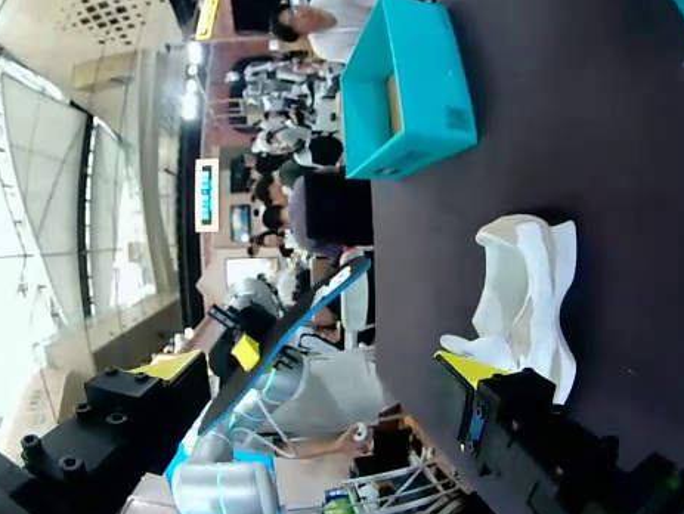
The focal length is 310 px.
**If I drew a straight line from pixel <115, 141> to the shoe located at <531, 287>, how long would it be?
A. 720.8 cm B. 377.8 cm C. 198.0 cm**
A.

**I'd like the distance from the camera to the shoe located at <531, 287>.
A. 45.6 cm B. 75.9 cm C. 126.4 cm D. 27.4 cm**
D.

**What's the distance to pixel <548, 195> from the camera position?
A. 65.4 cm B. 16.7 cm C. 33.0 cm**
C.

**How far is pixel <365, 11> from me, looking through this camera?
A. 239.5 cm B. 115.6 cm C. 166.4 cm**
B.

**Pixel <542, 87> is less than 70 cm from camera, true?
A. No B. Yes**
B.

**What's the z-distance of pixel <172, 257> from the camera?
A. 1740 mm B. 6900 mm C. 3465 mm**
B.

